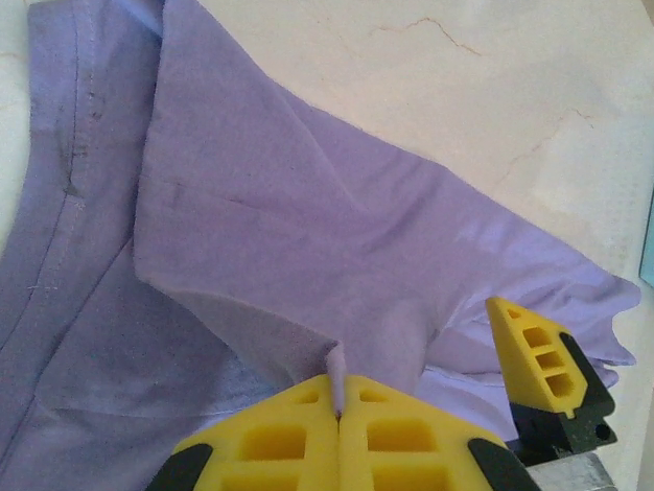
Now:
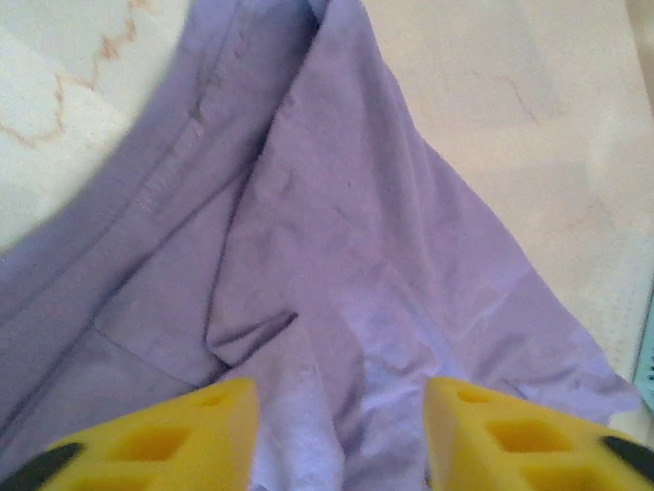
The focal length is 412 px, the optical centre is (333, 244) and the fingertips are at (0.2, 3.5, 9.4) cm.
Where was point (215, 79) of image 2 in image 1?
[79, 150]
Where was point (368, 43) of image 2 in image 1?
[222, 37]
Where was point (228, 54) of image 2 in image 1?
[84, 120]
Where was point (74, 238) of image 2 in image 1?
out of view
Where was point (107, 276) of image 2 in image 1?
[34, 353]
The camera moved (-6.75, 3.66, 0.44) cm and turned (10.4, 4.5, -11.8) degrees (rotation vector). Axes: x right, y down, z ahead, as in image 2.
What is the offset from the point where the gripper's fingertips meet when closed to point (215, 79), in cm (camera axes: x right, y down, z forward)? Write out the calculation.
Same point in image 1: (79, 150)
Lens distortion: small
Corrected for the turn = (79, 150) rotated by (-10.4, -4.5, 11.8) degrees = (60, 170)
Parallax in x = 60 − 215 = -155 px
Pixels from centre = 60 − 333 = -273 px
Depth = (focal length × move right − pixels from centre × move ahead) / parallax = (412 × (-6.75) − (-273) × 0.44) / (-155) = (-2781 − (-120.12)) / (-155) = -2660.88 / (-155) = 17.2 cm
Right of the camera = (x − centre x) × depth / focal length = (215 − 333) × 17.2 / 412 = -4.9 cm
Down from the camera = (y − centre y) × depth / focal length = (79 − 244) × 17.2 / 412 = -6.9 cm
From the fingertips = (right, down, depth) − fingertips = (-4.9, -6.9, 17.2) − (0.2, 3.5, 9.4) = (-5.1, -10.4, 7.8) cm
Between the fingers? no
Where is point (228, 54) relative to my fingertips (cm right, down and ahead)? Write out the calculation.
Same point in image 1: (84, 120)
Lens distortion: small
Corrected for the turn = (84, 120) rotated by (-10.4, -4.5, 11.8) degrees = (75, 143)
Parallax in x = 75 − 228 = -153 px
Pixels from centre = 75 − 333 = -258 px
Depth = (focal length × move right − pixels from centre × move ahead) / parallax = (412 × (-6.75) − (-258) × 0.44) / (-153) = (-2781 − (-113.52)) / (-153) = -2667.48 / (-153) = 17.4 cm
Right of the camera = (x − centre x) × depth / focal length = (228 − 333) × 17.4 / 412 = -4.4 cm
Down from the camera = (y − centre y) × depth / focal length = (54 − 244) × 17.4 / 412 = -8.0 cm
From the fingertips = (right, down, depth) − fingertips = (-4.4, -8.0, 17.4) − (0.2, 3.5, 9.4) = (-4.6, -11.5, 8.0) cm
Between the fingers? no
